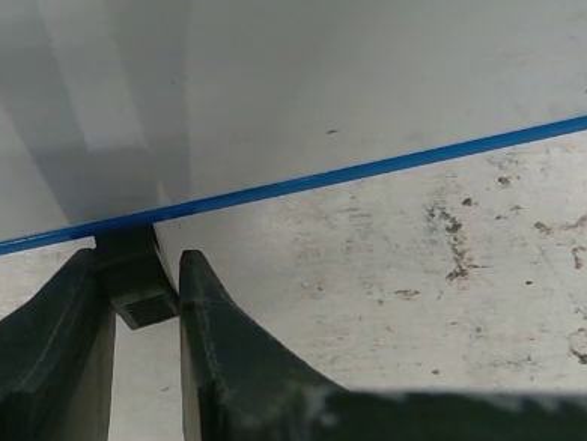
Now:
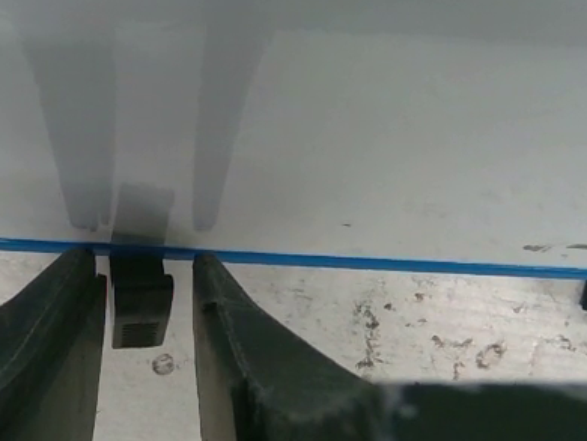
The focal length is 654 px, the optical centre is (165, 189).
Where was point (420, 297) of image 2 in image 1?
[506, 181]
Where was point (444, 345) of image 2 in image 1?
[553, 230]
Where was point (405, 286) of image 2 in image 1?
[483, 173]
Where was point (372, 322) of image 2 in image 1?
[453, 225]
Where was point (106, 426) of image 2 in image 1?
[180, 401]
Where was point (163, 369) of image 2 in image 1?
hidden
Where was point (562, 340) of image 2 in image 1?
out of view
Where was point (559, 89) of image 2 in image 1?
out of view
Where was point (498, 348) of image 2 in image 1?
out of view
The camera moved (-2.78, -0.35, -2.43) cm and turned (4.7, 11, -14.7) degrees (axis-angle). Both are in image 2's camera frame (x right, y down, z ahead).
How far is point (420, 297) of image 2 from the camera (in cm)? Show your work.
Match in image 1: (506, 181)
Lens distortion: small
With the camera's turn undone = (506, 181) rotated by (-4.7, -11, 14.7) degrees = (347, 299)
Shift in x = 347 - 420 = -73 px
Pixels from centre = 347 - 165 = 182 px
Depth = (focal length * move right - pixels from centre * move ahead) / shift = (654 * (-2.78) - 182 * (-2.43)) / (-73) = (-1818.12 - (-442.26)) / (-73) = -1375.86 / (-73) = 18.8 cm
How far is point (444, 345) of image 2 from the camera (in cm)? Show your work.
Match in image 1: (553, 230)
Lens distortion: small
With the camera's turn undone = (553, 230) rotated by (-4.7, -11, 14.7) degrees = (377, 353)
Shift in x = 377 - 444 = -67 px
Pixels from centre = 377 - 165 = 212 px
Depth = (focal length * move right - pixels from centre * move ahead) / shift = (654 * (-2.78) - 212 * (-2.43)) / (-67) = (-1818.12 - (-515.16)) / (-67) = -1302.96 / (-67) = 19.4 cm
